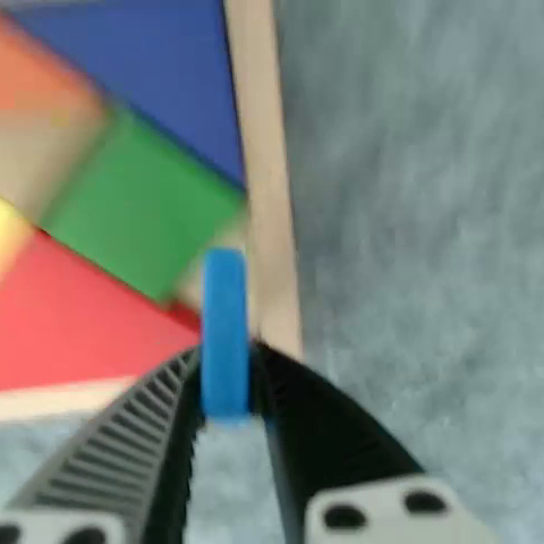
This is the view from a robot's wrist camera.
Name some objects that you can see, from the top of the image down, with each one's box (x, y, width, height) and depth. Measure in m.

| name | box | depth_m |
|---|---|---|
| dark blue triangle piece | [6, 0, 239, 188] | 0.107 |
| green puzzle piece | [41, 108, 203, 193] | 0.119 |

